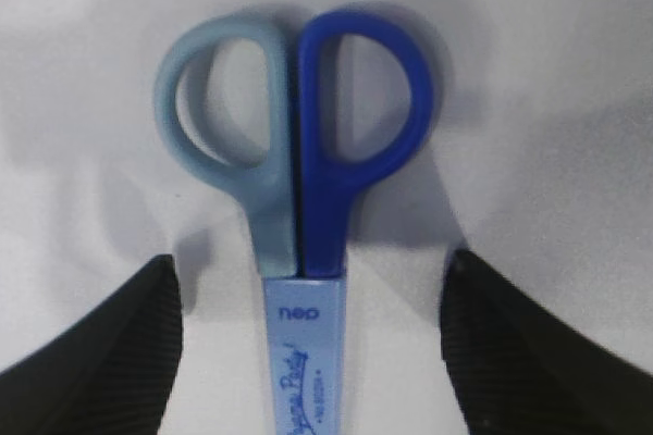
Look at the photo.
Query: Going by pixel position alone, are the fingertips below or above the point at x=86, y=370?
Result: above
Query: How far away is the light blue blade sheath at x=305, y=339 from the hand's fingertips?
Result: about 0.016 m
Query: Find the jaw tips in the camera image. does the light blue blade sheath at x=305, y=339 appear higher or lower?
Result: lower
